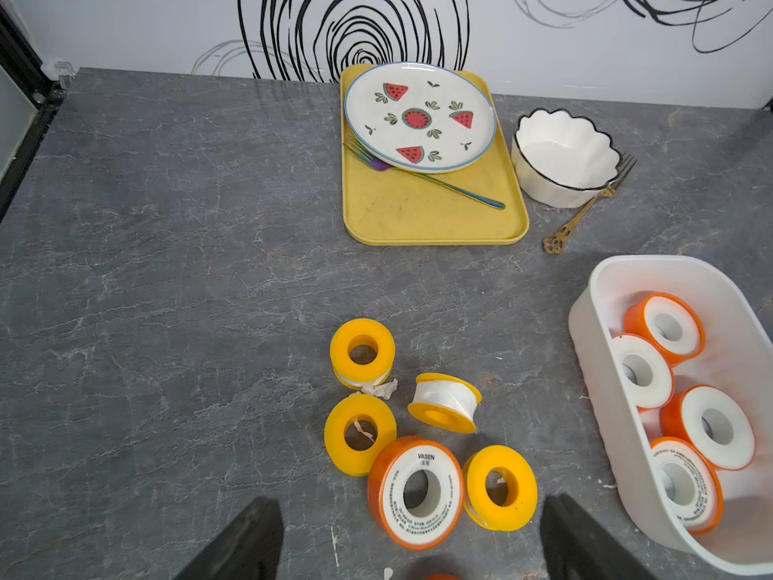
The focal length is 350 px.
How do I reposition the tool tip sideways and up or down so it's aimed at the yellow tray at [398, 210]? -> left by 14 mm, up by 4 mm
how far till the fingertips are even with the yellow tray -> 359 mm
Left/right offset of the orange spool at [418, 526] with respect to the end effector? -> right by 6 mm
Gripper needs to face the teal-handled fork. What's the shift across and up/down? -> left by 73 mm, up by 67 mm
Fingertips: closer than 100 mm to the yellow spool at [501, 459]? -> no
